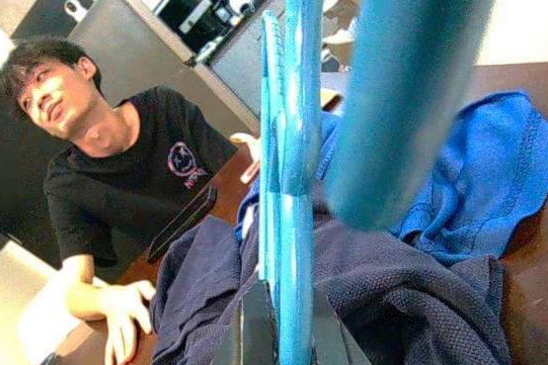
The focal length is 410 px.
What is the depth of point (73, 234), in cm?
93.4
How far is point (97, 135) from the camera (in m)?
0.897
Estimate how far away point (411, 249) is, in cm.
18.1
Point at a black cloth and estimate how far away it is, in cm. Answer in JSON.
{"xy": [422, 318], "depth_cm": 15.5}
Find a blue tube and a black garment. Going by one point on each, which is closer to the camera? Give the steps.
Blue tube: pixel (418, 46), depth ≈ 6.0 cm
Black garment: pixel (132, 191), depth ≈ 98.1 cm
Comparison: 6.0 < 98.1
Answer: blue tube
